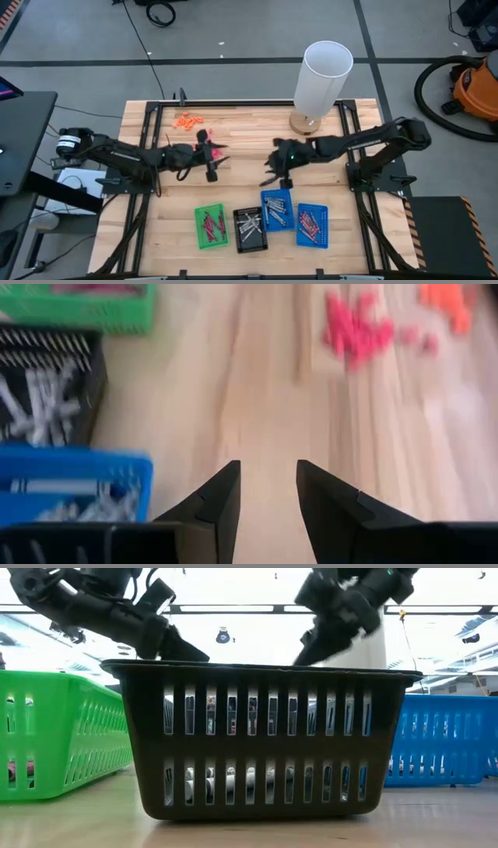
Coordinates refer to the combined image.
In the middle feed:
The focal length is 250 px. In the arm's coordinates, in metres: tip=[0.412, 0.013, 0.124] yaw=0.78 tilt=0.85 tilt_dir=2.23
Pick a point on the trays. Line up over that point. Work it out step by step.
Trays: at (117, 469)
Going straight down, the gripper lands at: (241, 512)
Error right in the picture ≈ -0.096 m
Error up in the picture ≈ 0.022 m
Picture right, in the arm's axes = (cos(yaw), sin(yaw)) = (cos(0.78), sin(0.78)) = (0.711, 0.703)
Picture up, in the arm's axes = (-sin(yaw), cos(yaw)) = (-0.703, 0.711)
Move = error right × picture right + error up × picture up = -0.096 × (0.711, 0.703) + 0.022 × (-0.703, 0.711) = (-0.084, -0.052) m
New position = tip + move = (0.412, 0.013) + (-0.084, -0.052) = (0.328, -0.039) m
Length of the move = √((-0.084)² + (-0.052)²) = 0.099 m
Already lined up (within 0.02 m)? 0.099 ≥ 0.02, so no
